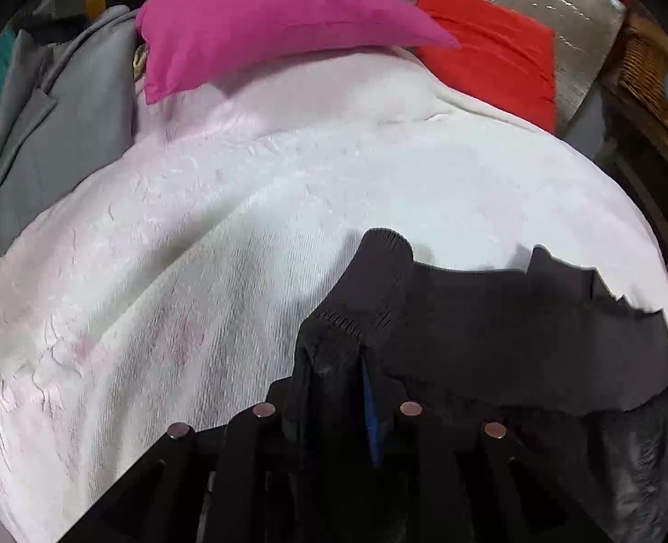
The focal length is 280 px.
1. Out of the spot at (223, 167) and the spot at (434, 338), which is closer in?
spot at (434, 338)
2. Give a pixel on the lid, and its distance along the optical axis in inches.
not in the image
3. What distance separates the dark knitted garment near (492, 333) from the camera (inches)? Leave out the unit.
6.2
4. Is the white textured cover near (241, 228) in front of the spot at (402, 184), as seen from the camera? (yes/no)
yes
